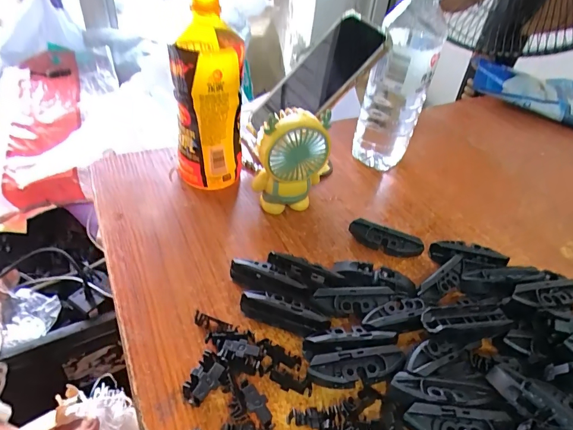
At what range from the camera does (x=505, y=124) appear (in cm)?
65.4

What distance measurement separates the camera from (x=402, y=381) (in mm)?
272

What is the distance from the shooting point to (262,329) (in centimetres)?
31.1

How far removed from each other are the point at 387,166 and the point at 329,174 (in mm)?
85

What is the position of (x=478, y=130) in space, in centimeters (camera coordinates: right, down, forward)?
(30.5, -13.4, 62.2)

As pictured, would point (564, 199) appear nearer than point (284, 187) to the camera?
No

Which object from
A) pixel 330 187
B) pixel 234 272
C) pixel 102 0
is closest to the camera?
pixel 234 272

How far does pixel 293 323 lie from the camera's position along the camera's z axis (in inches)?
12.22

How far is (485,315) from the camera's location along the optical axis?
304 millimetres

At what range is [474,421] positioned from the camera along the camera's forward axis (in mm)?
255

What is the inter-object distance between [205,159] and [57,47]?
0.752 m

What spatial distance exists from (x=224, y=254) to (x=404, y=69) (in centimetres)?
27.3

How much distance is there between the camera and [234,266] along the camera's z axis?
13.29 inches

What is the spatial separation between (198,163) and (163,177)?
0.058 m

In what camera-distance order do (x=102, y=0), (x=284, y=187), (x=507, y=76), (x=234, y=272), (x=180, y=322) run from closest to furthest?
(x=180, y=322), (x=234, y=272), (x=284, y=187), (x=507, y=76), (x=102, y=0)

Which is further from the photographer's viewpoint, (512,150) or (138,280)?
(512,150)

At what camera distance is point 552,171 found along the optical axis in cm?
53.8

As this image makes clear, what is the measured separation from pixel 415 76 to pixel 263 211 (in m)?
0.215

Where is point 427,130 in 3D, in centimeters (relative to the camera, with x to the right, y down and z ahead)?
(20.8, -12.5, 57.6)

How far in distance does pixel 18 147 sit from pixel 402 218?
0.736 m

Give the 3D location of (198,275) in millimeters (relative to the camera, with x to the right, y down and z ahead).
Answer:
(-77, 53, 346)

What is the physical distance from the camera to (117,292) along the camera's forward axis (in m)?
0.322

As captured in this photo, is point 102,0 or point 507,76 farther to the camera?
point 102,0
